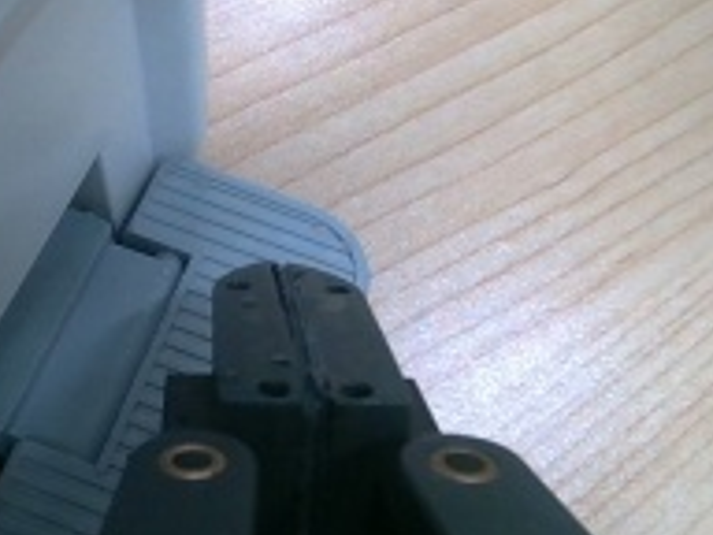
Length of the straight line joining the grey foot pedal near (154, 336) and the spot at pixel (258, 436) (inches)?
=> 1.9 in
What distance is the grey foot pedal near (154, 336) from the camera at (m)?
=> Roughly 0.118 m.
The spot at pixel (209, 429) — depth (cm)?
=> The depth is 7.8 cm.
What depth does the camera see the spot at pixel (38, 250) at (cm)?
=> Close to 10.5 cm.
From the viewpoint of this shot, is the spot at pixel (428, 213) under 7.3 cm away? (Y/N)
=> N
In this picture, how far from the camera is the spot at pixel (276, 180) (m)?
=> Looks like 0.151 m.
